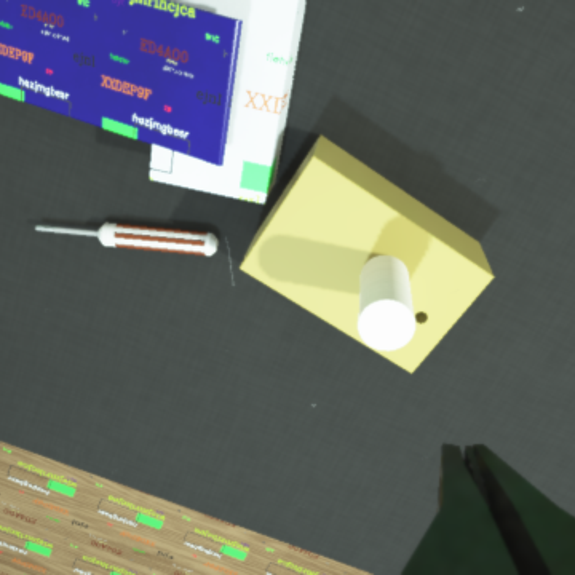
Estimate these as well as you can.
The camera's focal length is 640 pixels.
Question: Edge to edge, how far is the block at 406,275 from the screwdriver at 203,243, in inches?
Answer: approx. 0.8 inches

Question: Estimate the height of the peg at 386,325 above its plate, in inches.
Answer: approx. 2.0 inches

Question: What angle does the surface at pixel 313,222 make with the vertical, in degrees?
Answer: approx. 90°

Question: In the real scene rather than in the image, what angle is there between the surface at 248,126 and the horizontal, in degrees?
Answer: approx. 0°

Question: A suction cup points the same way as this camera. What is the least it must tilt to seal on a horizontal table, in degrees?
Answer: approx. 26°

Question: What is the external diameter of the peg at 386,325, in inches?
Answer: approx. 0.9 inches

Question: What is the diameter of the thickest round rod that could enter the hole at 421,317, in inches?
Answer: approx. 0.3 inches

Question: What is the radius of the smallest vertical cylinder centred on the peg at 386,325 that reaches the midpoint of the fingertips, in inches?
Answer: approx. 1.7 inches

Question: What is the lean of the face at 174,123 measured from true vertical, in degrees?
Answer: approx. 70°

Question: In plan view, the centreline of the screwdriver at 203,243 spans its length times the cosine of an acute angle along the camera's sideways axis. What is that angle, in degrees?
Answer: approx. 3°

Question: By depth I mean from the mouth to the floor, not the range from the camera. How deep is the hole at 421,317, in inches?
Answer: approx. 0.3 inches

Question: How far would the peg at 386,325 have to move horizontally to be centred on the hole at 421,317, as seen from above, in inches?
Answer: approx. 1.2 inches

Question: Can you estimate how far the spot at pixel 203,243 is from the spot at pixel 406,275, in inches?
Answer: approx. 4.6 inches

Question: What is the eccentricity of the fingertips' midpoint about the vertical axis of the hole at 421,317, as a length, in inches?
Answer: approx. 2.5 inches

